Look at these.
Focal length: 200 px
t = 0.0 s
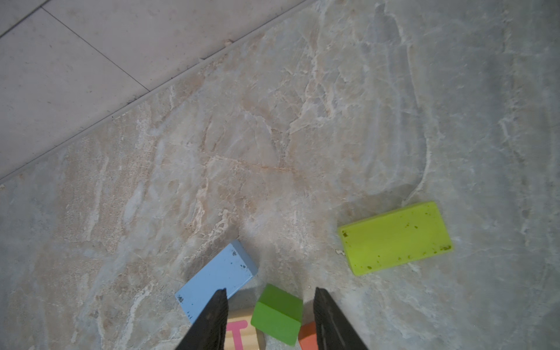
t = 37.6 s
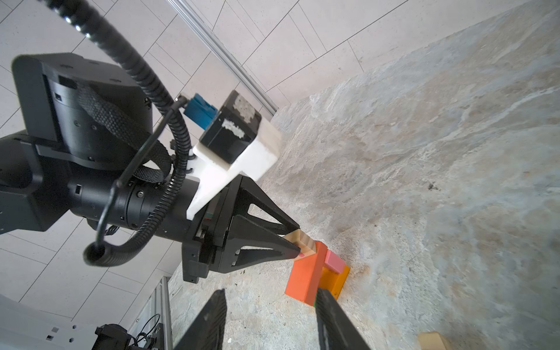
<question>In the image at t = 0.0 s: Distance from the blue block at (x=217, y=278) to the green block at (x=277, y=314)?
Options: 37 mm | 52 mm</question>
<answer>52 mm</answer>
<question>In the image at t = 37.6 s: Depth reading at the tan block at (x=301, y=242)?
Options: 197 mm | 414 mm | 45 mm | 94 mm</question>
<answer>197 mm</answer>
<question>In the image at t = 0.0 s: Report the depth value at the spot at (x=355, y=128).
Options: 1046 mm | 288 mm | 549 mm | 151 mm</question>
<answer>151 mm</answer>
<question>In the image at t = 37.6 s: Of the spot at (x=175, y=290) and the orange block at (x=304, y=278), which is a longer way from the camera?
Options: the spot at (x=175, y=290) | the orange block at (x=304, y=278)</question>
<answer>the spot at (x=175, y=290)</answer>
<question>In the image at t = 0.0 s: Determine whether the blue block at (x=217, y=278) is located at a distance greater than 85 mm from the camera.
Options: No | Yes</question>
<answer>Yes</answer>
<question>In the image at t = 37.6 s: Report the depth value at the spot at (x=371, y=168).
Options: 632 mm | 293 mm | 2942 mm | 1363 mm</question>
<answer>293 mm</answer>
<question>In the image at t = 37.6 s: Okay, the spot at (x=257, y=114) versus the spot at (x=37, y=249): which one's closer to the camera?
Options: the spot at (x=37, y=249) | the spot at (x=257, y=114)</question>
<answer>the spot at (x=257, y=114)</answer>
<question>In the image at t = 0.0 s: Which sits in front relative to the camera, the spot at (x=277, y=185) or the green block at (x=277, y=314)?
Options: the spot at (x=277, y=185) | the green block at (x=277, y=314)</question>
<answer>the green block at (x=277, y=314)</answer>
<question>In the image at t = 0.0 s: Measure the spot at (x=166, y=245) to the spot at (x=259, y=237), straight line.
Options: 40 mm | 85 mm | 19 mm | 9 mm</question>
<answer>85 mm</answer>
